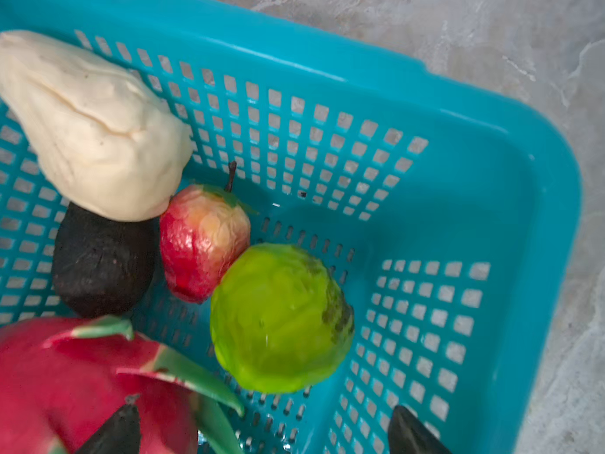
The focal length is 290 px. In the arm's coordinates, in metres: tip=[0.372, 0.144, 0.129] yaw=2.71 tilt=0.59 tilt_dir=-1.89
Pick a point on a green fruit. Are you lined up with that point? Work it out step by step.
Green fruit: pixel (281, 319)
Going straight down, the gripper lands at: (276, 379)
Gap right in the picture ≈ 0.003 m
Gap up in the picture ≈ 0.025 m
Picture right, in the arm's axes = (cos(yaw), sin(yaw)) = (cos(2.71), sin(2.71)) = (-0.908, 0.418)
Picture up, in the arm's axes = (-sin(yaw), cos(yaw)) = (-0.418, -0.908)
Move = gap right × picture right + gap up × picture up = 0.003 × (-0.908, 0.418) + 0.025 × (-0.418, -0.908) = (-0.013, -0.021) m
Target = tip + move = (0.372, 0.144) + (-0.013, -0.021) = (0.359, 0.123) m
Distance to move = √((-0.013)² + (-0.021)²) = 0.025 m
Lined up (within 0.02 m)? 0.025 ≥ 0.02, so no
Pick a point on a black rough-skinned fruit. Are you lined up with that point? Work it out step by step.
Black rough-skinned fruit: pixel (105, 251)
Going straight down, the gripper lands at: (276, 379)
Gap right in the picture ≈ -0.098 m
Gap up in the picture ≈ 0.056 m
Picture right, in the arm's axes = (cos(yaw), sin(yaw)) = (cos(2.71), sin(2.71)) = (-0.908, 0.418)
Picture up, in the arm's axes = (-sin(yaw), cos(yaw)) = (-0.418, -0.908)
Move = gap right × picture right + gap up × picture up = -0.098 × (-0.908, 0.418) + 0.056 × (-0.418, -0.908) = (0.066, -0.092) m
Target = tip + move = (0.372, 0.144) + (0.066, -0.092) = (0.438, 0.052) m
Distance to move = √(0.066² + (-0.092)²) = 0.113 m
Lined up (within 0.02 m)? 0.113 ≥ 0.02, so no
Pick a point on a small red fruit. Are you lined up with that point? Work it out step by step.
Small red fruit: pixel (205, 224)
Going straight down, the gripper lands at: (276, 379)
Gap right in the picture ≈ -0.040 m
Gap up in the picture ≈ 0.070 m
Picture right, in the arm's axes = (cos(yaw), sin(yaw)) = (cos(2.71), sin(2.71)) = (-0.908, 0.418)
Picture up, in the arm's axes = (-sin(yaw), cos(yaw)) = (-0.418, -0.908)
Move = gap right × picture right + gap up × picture up = -0.040 × (-0.908, 0.418) + 0.070 × (-0.418, -0.908) = (0.007, -0.080) m
Target = tip + move = (0.372, 0.144) + (0.007, -0.080) = (0.379, 0.064) m
Distance to move = √(0.007² + (-0.080)²) = 0.080 m
Lined up (within 0.02 m)? 0.080 ≥ 0.02, so no
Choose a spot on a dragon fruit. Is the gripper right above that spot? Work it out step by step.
Dragon fruit: pixel (53, 373)
Going straight down, the gripper lands at: (276, 379)
Gap right in the picture ≈ -0.100 m
Gap up in the picture ≈ 0.001 m
Picture right, in the arm's axes = (cos(yaw), sin(yaw)) = (cos(2.71), sin(2.71)) = (-0.908, 0.418)
Picture up, in the arm's axes = (-sin(yaw), cos(yaw)) = (-0.418, -0.908)
Move = gap right × picture right + gap up × picture up = -0.100 × (-0.908, 0.418) + 0.001 × (-0.418, -0.908) = (0.090, -0.043) m
Target = tip + move = (0.372, 0.144) + (0.090, -0.043) = (0.462, 0.101) m
Distance to move = √(0.090² + (-0.043)²) = 0.100 m
Lined up (within 0.02 m)? 0.100 ≥ 0.02, so no
